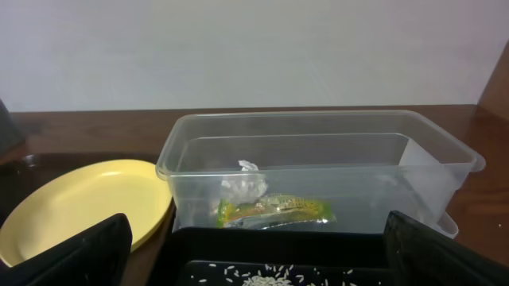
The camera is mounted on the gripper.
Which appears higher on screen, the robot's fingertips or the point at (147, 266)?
The robot's fingertips.
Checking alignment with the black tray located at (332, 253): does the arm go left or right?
Right.
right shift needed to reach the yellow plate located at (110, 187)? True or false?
False.
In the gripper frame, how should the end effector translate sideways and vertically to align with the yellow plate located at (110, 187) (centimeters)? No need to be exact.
Left: 20 centimeters and down: 14 centimeters.
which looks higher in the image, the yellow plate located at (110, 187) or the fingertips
The yellow plate located at (110, 187).
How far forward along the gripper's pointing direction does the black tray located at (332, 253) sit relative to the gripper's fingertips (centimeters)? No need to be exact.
~11 centimeters.
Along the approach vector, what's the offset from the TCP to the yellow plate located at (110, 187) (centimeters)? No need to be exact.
~23 centimeters.
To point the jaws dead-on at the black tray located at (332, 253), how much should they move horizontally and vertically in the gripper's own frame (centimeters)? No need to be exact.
Right: 8 centimeters and down: 13 centimeters.
